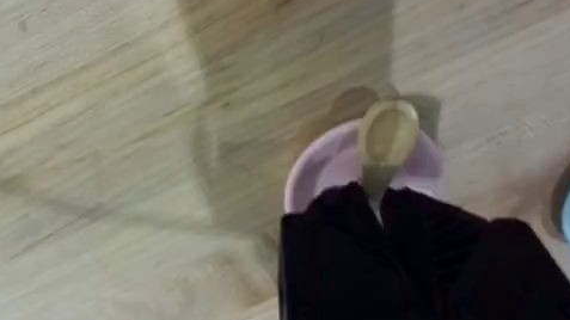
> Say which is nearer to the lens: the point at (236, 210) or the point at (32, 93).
the point at (32, 93)
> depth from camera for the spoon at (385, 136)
~20.1 centimeters
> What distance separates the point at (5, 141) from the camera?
~18.1 centimeters
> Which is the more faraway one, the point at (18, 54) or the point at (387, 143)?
the point at (387, 143)
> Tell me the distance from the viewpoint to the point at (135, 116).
~18.6 centimeters
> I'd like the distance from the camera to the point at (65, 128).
~18.3 centimeters
